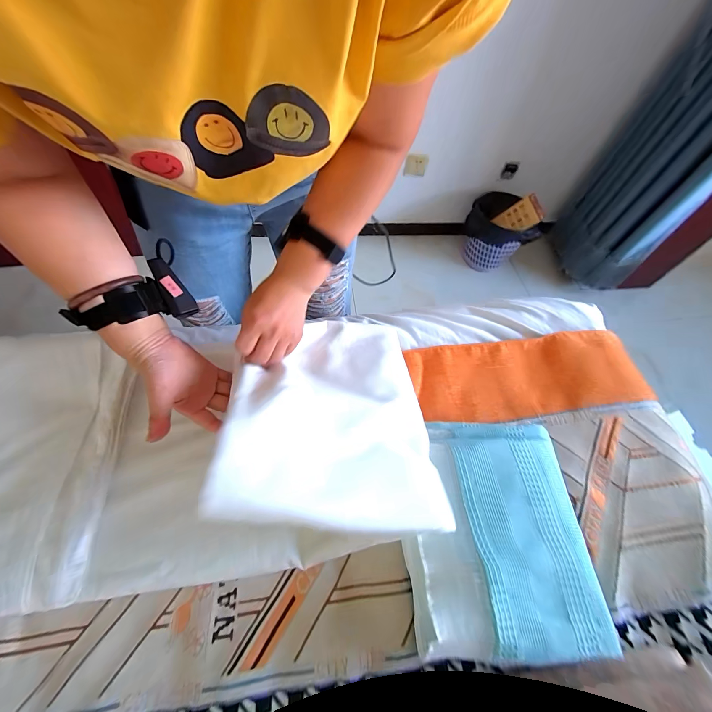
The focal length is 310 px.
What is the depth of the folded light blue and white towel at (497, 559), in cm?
34.8
